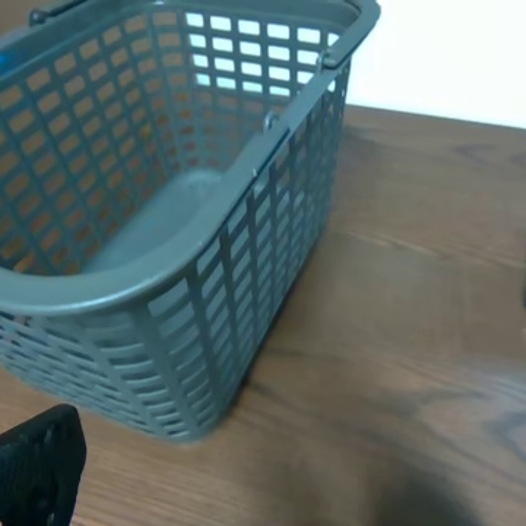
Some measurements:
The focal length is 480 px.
Input: Test item: indicate whether the grey basket at (173, 349) is located left or right of the gripper. Format: JSON
Output: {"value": "left"}
Input: Project the fingertip-to-grey basket at (173, 349) vector onto the approach axis: how long is it? Report lengths in cm. Format: JSON
Output: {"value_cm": 15.6}
